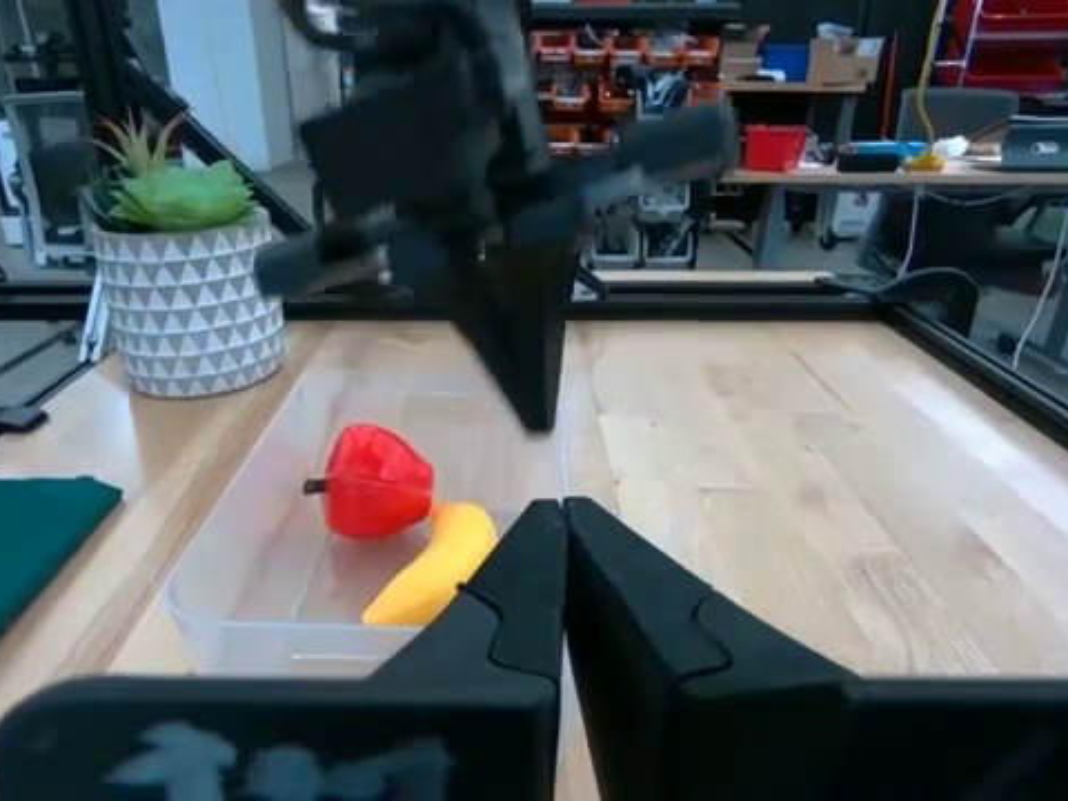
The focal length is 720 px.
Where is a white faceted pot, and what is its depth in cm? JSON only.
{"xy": [201, 337], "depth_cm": 54.1}
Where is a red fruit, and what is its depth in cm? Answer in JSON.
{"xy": [374, 488], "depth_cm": 36.3}
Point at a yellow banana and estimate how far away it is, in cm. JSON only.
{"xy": [419, 592], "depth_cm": 31.0}
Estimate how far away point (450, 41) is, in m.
0.218
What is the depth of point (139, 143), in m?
0.553
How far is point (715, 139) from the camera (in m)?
0.222
